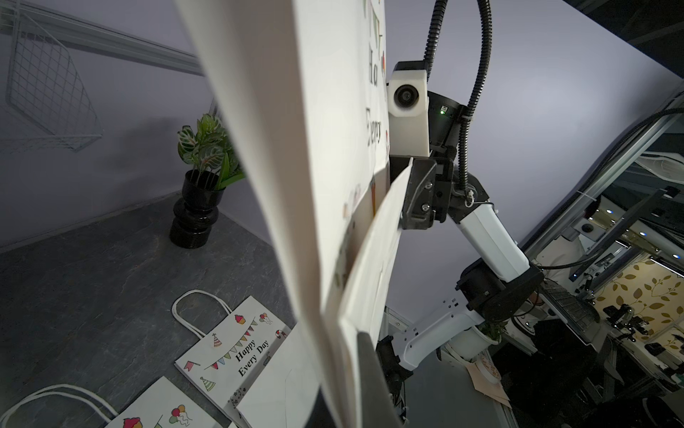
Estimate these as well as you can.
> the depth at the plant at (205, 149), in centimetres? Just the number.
56.9
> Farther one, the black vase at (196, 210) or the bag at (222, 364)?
black vase
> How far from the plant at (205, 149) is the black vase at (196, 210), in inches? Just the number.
5.7
